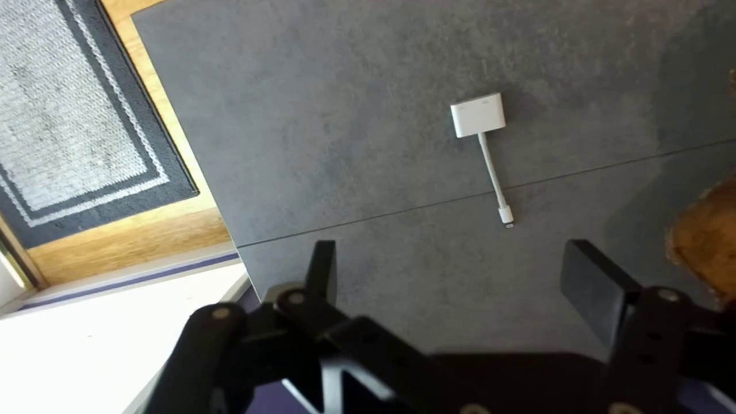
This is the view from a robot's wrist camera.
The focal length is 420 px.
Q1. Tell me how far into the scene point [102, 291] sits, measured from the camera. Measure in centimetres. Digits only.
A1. 137.5

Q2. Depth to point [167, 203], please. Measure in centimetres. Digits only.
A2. 139.3

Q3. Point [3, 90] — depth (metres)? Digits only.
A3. 1.342

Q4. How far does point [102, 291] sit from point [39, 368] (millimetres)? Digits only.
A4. 353

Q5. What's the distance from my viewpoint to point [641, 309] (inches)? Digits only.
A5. 4.2

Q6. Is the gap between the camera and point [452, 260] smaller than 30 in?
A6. yes

